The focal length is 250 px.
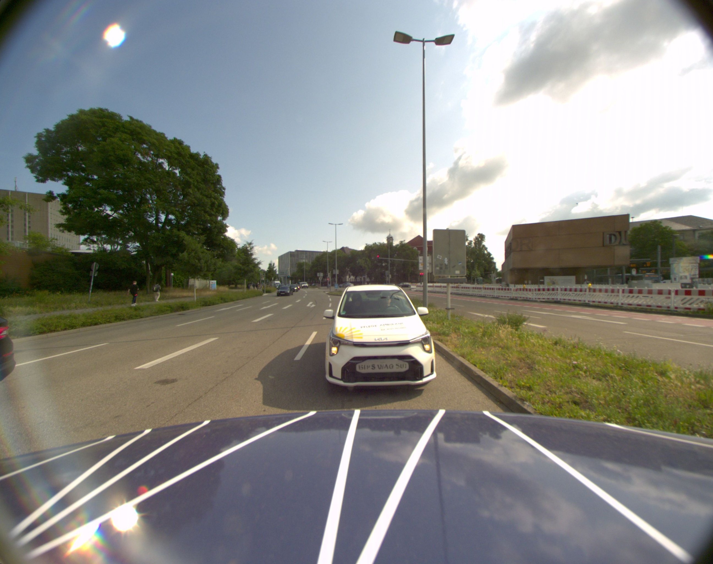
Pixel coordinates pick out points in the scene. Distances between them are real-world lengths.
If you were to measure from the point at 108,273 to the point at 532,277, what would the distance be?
5282cm

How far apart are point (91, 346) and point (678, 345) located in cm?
1638

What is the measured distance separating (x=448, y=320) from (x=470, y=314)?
17.1 ft

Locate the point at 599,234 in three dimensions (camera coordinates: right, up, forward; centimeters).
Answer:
(2305, 482, 2387)

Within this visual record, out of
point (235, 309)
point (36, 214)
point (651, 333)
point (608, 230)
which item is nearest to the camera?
point (651, 333)

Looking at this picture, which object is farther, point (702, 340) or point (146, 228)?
point (146, 228)

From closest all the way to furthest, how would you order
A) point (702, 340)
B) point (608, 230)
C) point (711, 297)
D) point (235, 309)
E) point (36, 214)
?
1. point (702, 340)
2. point (36, 214)
3. point (711, 297)
4. point (235, 309)
5. point (608, 230)

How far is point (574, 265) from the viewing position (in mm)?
24776

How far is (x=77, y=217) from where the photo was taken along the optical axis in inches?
910

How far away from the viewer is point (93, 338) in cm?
869

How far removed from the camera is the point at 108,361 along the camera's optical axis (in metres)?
6.00

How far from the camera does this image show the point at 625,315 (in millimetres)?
11385

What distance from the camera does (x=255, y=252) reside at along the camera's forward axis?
30.0 m

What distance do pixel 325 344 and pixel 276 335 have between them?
5.32 metres

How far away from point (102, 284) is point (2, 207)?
31.7 meters

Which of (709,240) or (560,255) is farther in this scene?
(709,240)

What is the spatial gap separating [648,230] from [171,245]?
121 meters

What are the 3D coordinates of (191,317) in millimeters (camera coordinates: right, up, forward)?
(-9401, -1852, 14138)

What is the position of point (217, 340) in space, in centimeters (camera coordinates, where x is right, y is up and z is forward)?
(-442, -176, 788)

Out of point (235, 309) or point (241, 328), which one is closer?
point (241, 328)

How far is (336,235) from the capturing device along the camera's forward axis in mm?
45332

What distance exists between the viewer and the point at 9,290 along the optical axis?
20855 millimetres

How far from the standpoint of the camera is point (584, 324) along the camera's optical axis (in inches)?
372
